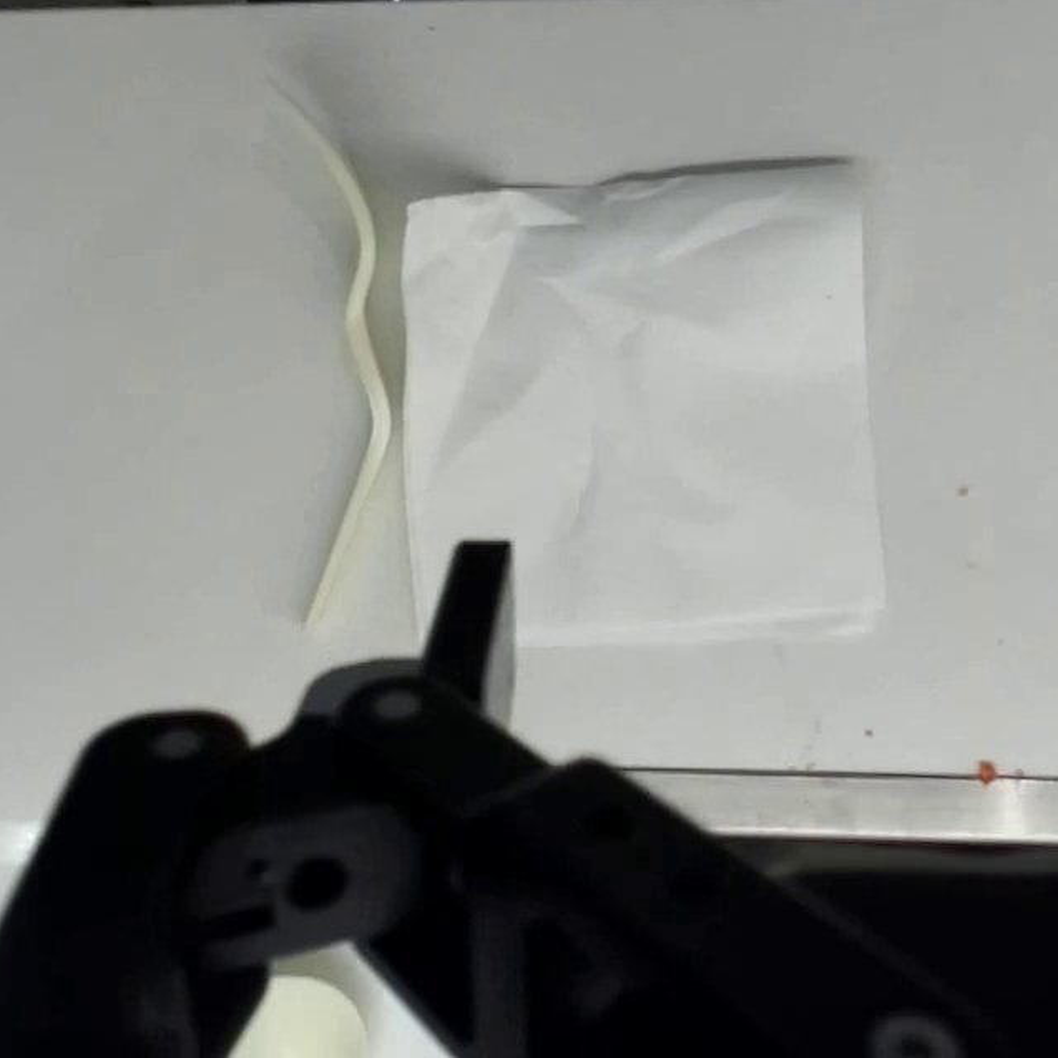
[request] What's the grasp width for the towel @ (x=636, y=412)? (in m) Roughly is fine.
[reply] 0.12 m
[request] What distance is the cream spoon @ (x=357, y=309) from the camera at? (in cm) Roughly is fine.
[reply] 31 cm
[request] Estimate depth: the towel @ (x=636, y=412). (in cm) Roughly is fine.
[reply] 32 cm
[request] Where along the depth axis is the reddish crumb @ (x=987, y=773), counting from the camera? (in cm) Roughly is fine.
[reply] 32 cm
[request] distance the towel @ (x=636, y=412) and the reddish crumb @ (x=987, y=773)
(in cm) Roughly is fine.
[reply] 13 cm
